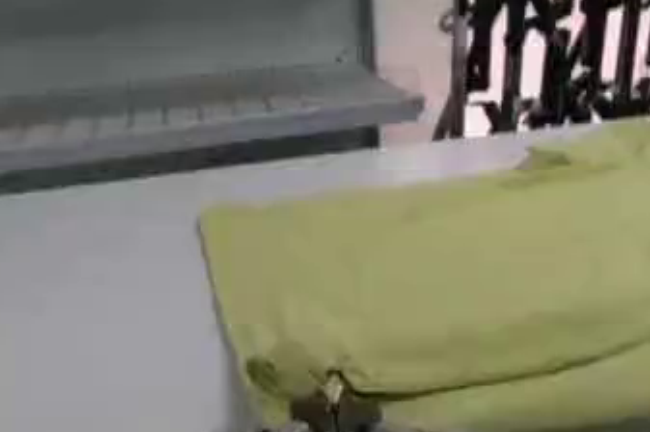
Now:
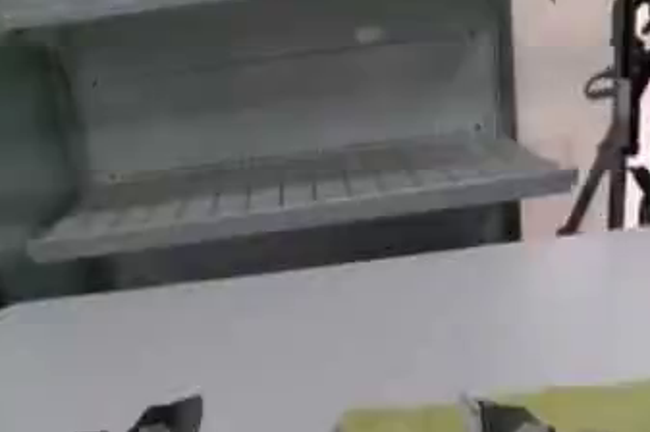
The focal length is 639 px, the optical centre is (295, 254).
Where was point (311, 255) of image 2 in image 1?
hidden
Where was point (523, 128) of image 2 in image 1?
[380, 56]
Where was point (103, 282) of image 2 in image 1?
out of view
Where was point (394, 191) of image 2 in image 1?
[246, 117]
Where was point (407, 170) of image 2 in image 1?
[263, 97]
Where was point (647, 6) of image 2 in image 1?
out of view
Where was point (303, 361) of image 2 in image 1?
[98, 267]
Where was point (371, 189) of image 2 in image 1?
[224, 115]
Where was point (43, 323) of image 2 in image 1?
out of view
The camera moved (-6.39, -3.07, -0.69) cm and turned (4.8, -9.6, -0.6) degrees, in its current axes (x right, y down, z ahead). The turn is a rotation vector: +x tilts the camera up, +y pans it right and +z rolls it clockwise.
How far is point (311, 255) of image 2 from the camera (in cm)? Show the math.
Match in image 1: hidden, so can't triangulate
Depth ≈ 137.9 cm
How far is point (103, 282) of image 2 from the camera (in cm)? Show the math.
Match in image 1: out of view, so can't triangulate
Depth ≈ 136.5 cm
